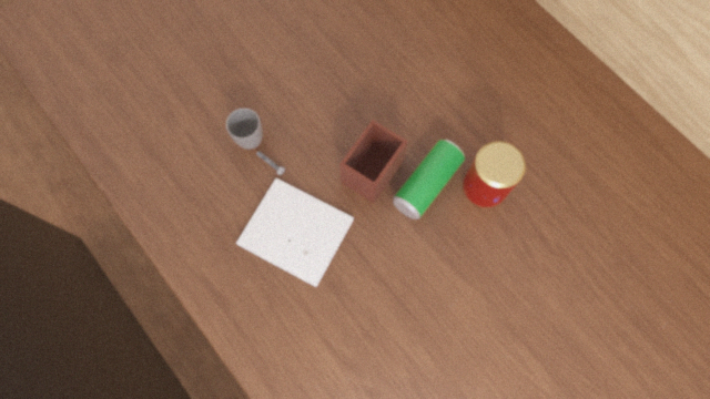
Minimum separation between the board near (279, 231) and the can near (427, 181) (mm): 70
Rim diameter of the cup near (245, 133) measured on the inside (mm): 51
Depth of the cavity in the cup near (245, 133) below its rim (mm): 54
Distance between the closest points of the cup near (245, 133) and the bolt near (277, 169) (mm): 11
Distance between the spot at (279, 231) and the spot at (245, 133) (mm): 188
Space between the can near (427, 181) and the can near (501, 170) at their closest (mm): 15
